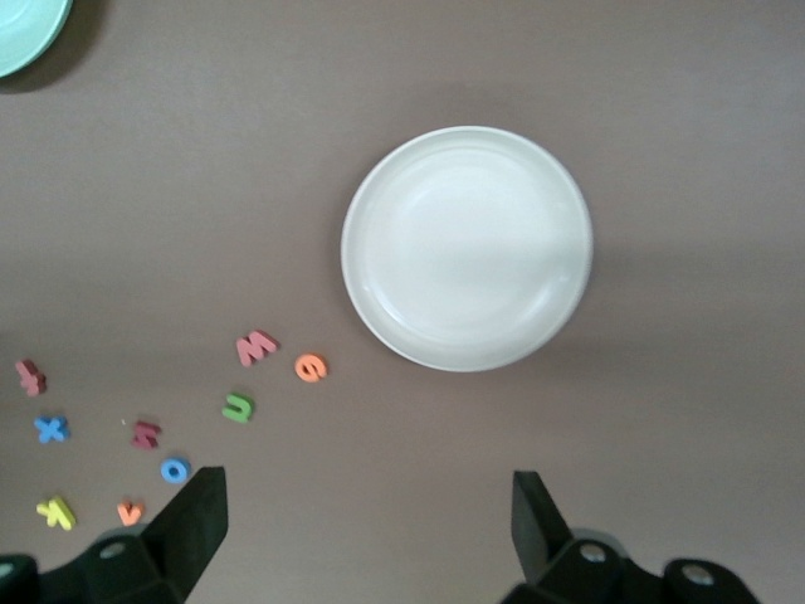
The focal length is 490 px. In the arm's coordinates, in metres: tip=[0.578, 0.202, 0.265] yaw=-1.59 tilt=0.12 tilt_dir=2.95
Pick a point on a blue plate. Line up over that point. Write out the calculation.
Blue plate: at (32, 24)
Spot straight below the gripper: (396, 301)
Offset right in the picture ≈ -0.270 m
Offset up in the picture ≈ 0.218 m
Picture right, in the arm's axes = (cos(yaw), sin(yaw)) = (cos(-1.59), sin(-1.59)) = (-0.019, -1.000)
Picture up, in the arm's axes = (-sin(yaw), cos(yaw)) = (1.000, -0.019)
Move = offset right × picture right + offset up × picture up = -0.270 × (-0.019, -1.000) + 0.218 × (1.000, -0.019) = (0.223, 0.266) m
New position = tip + move = (0.578, 0.202) + (0.223, 0.266) = (0.801, 0.468) m
Distance to move = √(0.223² + 0.266²) = 0.347 m
Lined up to begin with (within 0.02 m)? 0.347 ≥ 0.02, so no
